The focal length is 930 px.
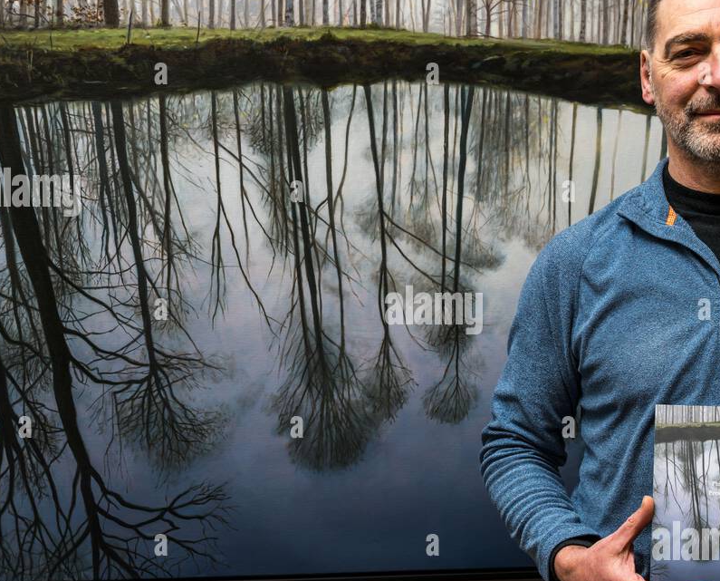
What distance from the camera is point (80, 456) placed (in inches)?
53.9

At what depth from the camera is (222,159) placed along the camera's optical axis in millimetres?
1408

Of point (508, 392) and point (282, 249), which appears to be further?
point (282, 249)

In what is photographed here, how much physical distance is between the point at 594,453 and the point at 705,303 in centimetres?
22

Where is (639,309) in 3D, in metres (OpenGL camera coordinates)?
(0.32, -0.02, -1.05)

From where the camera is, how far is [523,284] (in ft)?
4.72

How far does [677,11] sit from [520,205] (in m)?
0.43

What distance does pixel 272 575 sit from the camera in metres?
1.38

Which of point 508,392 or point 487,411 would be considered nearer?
point 508,392

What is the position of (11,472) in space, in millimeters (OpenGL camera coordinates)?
(-500, -263, -1365)

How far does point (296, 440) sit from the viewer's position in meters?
1.39

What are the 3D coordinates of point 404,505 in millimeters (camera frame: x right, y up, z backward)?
(68, -328, -1398)

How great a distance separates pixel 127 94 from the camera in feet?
4.60

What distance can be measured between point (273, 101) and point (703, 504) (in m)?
0.86

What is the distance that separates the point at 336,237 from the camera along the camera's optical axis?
1.42 m

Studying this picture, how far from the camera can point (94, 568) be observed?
137 centimetres

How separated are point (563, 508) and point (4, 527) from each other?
814 millimetres

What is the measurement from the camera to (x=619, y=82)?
145 cm

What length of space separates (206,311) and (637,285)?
65 cm

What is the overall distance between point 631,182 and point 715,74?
43cm
